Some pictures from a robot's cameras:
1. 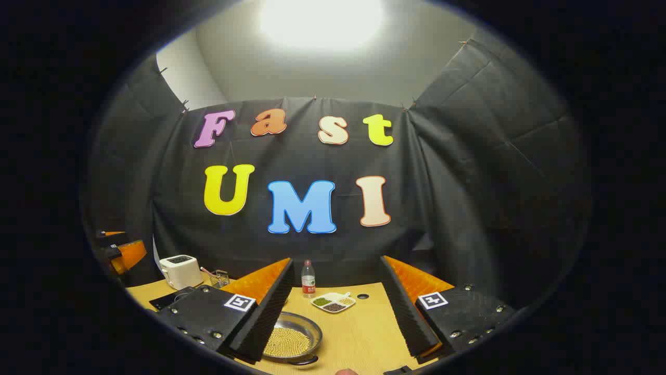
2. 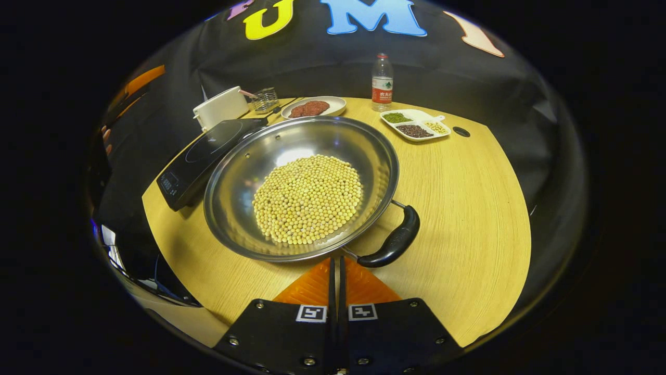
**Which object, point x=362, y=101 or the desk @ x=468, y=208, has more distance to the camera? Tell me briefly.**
Point x=362, y=101.

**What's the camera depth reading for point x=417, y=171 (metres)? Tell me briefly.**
Point x=417, y=171 sits about 0.267 meters away.

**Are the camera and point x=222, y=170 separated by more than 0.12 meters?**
yep

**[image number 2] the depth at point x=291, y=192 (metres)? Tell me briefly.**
It's about 0.248 meters away.

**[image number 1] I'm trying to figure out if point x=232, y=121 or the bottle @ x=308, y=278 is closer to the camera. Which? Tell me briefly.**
The bottle @ x=308, y=278, it seems.

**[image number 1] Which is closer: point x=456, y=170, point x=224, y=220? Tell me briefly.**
Point x=456, y=170 is closest.

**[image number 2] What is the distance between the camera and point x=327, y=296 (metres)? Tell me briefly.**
It's about 0.085 meters away.

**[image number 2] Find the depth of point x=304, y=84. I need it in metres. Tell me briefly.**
Point x=304, y=84 sits about 0.568 meters away.

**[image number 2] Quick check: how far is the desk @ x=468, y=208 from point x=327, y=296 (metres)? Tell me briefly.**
0.249 meters or so.

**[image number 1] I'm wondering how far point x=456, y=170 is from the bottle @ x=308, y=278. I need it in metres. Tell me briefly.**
Around 0.912 meters, point to point.

